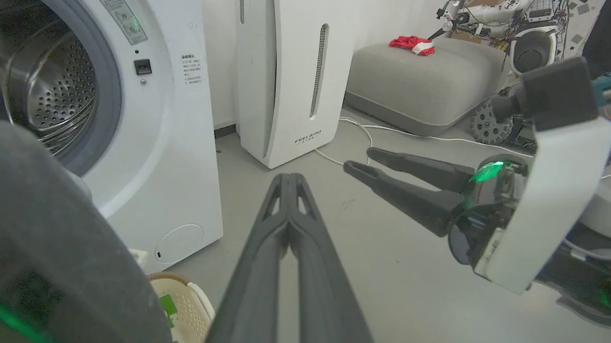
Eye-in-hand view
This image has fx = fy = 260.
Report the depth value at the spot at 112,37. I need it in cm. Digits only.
32.3
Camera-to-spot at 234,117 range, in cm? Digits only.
109.8
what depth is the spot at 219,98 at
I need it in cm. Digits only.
101.7
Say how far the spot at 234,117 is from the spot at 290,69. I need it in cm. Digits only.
44.6
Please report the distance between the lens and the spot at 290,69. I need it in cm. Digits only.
74.5
